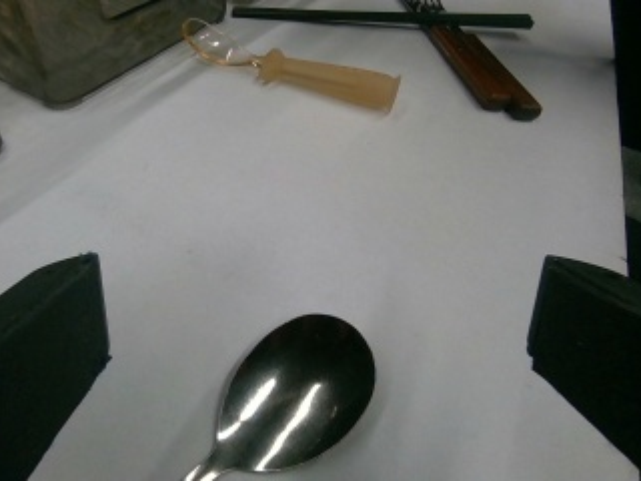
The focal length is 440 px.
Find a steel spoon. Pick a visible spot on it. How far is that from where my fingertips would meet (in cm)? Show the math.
Where the fingertips would meet: at (315, 269), depth ≈ 11.4 cm
Steel spoon: at (295, 393), depth ≈ 12.9 cm
Ahead = object depth - fingertip depth = 12.9 - 11.4 = 1.5 cm
Right of the fingertips ≈ -0.5 cm
Down from the fingertips ≈ 3.8 cm
Distance = √(ahead² + right² + down²) = √(1.5² + (-0.5)² + 3.8²) = 4.1 cm
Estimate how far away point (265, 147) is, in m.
0.217
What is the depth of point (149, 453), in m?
0.122
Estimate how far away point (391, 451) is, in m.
0.131
